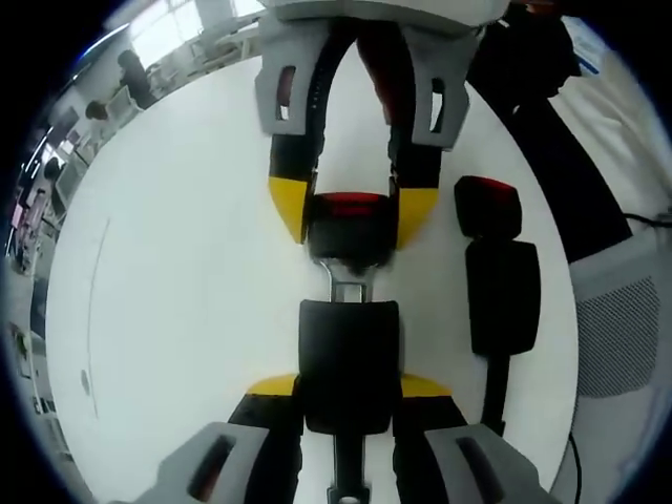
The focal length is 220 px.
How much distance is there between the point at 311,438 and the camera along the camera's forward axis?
0.109m

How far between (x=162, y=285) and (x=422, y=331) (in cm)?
20.1

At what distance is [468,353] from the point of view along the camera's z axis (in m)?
0.123

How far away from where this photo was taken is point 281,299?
135 mm

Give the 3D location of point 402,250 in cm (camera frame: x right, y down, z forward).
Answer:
(3.9, -1.1, 14.4)

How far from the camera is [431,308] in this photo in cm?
13.3

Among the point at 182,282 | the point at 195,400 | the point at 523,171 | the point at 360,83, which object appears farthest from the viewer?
the point at 360,83

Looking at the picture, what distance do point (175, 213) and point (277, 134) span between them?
5.54 inches

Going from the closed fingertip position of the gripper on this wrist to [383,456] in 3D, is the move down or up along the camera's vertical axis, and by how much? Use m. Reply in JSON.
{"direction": "down", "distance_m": 0.063}

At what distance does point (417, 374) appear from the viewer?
12.0 cm

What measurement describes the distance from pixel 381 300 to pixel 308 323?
0.164ft

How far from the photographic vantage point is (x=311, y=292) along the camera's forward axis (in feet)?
0.449

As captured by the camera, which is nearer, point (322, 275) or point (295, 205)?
point (295, 205)

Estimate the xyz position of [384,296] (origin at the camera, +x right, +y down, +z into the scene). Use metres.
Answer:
(0.025, 0.018, 0.135)

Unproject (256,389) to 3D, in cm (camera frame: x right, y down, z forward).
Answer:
(-3.9, 5.4, 8.3)

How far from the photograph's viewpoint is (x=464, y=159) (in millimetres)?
172

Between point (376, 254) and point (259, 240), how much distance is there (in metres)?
0.081

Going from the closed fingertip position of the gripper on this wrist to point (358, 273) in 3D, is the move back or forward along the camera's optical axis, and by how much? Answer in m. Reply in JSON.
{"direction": "forward", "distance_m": 0.023}

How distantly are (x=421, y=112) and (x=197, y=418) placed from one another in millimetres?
232

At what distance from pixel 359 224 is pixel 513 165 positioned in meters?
0.207

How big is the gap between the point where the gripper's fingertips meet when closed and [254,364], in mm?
60

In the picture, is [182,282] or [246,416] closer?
[246,416]

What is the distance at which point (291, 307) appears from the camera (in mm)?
134

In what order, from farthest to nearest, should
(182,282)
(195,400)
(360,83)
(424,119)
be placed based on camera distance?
(360,83), (182,282), (195,400), (424,119)

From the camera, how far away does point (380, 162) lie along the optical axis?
168mm

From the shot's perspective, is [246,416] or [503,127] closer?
[246,416]

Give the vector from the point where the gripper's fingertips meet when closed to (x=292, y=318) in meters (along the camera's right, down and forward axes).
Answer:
(-0.035, -0.027, 0.016)
